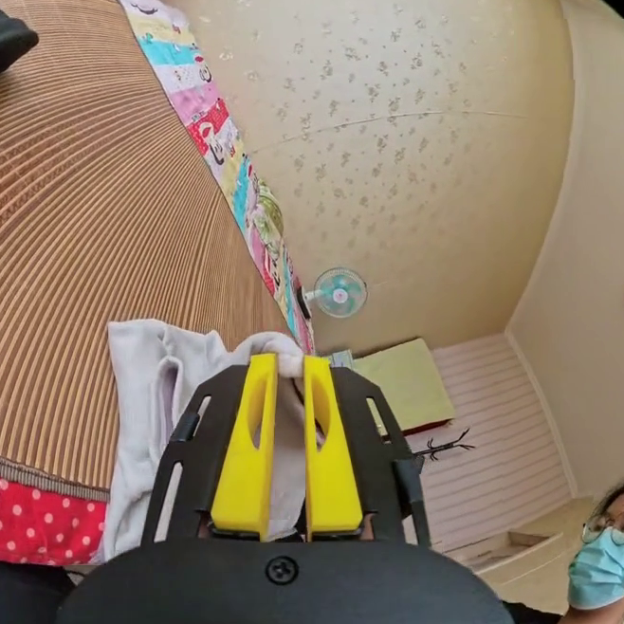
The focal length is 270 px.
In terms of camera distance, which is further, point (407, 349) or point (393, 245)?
point (407, 349)

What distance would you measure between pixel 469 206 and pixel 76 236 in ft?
10.819

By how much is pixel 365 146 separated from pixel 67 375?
8.513ft

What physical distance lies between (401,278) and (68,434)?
3479 millimetres

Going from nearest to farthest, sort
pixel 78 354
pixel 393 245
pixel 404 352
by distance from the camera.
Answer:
pixel 78 354, pixel 393 245, pixel 404 352

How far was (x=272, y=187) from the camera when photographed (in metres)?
2.334

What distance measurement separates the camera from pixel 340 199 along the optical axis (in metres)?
2.522

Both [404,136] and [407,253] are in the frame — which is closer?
[404,136]

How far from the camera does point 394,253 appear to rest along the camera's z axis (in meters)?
3.051

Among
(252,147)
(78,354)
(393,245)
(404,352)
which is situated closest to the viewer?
(78,354)

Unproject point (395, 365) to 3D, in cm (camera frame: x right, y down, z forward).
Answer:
(132.5, 80.5, 405.0)

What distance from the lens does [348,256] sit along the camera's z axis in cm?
299.9

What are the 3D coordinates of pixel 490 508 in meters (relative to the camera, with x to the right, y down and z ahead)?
(2.758, 2.731, 2.754)

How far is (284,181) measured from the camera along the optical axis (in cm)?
231.8

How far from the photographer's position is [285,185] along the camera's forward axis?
233.9 centimetres

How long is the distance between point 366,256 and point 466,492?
3.631 meters

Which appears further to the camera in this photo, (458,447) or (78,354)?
(458,447)

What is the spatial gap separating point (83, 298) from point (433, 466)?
14.452 ft

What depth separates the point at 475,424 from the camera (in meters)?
3.578

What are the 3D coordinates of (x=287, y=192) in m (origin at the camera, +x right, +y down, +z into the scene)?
(-0.208, -1.106, 2.392)

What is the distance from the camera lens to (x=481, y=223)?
109.20 inches

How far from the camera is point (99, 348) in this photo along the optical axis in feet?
0.989

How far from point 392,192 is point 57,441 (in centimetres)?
288.3
